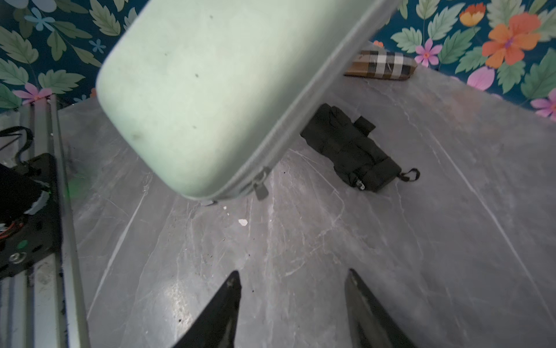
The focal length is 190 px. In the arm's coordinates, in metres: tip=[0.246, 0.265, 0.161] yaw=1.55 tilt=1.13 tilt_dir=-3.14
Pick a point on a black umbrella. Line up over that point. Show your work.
Black umbrella: pixel (350, 154)
Spot straight below the gripper: (292, 310)
Offset right in the picture ≈ 0.083 m
Offset up in the picture ≈ 0.166 m
Picture right, in the arm's axes = (cos(yaw), sin(yaw)) = (cos(1.55), sin(1.55)) = (0.021, 1.000)
Picture up, in the arm's axes = (-sin(yaw), cos(yaw)) = (-1.000, 0.021)
Move = offset right × picture right + offset up × picture up = 0.083 × (0.021, 1.000) + 0.166 × (-1.000, 0.021) = (-0.164, 0.086) m
New position = tip + move = (0.246, 0.265) + (-0.164, 0.086) = (0.082, 0.351) m
Length of the move = √((-0.164)² + 0.086²) = 0.185 m
Already lined up (within 0.02 m)? 0.185 ≥ 0.02, so no
